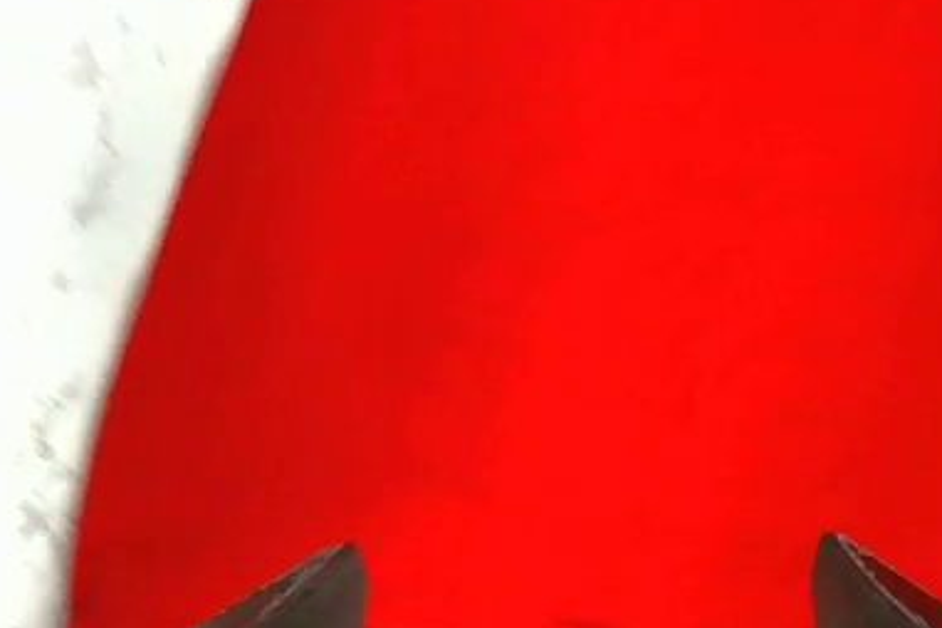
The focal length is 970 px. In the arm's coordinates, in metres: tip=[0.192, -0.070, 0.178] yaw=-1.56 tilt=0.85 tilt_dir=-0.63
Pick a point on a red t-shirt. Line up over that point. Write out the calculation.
Red t-shirt: pixel (666, 216)
Going straight down, the gripper lands at: (263, 392)
Gap right in the image ≈ 0.150 m
Gap up in the image ≈ 0.050 m
Image right, in the arm's axes = (cos(yaw), sin(yaw)) = (cos(-1.56), sin(-1.56)) = (0.011, -1.000)
Image up, in the arm's axes = (-sin(yaw), cos(yaw)) = (1.000, 0.011)
Move = gap right × image right + gap up × image up = 0.150 × (0.011, -1.000) + 0.050 × (1.000, 0.011) = (0.052, -0.149) m
Goal = tip + move = (0.192, -0.070) + (0.052, -0.149) = (0.244, -0.219) m
Distance to move = √(0.052² + (-0.149)²) = 0.158 m
Lined up to begin with (within 0.02 m)? 0.158 ≥ 0.02, so no
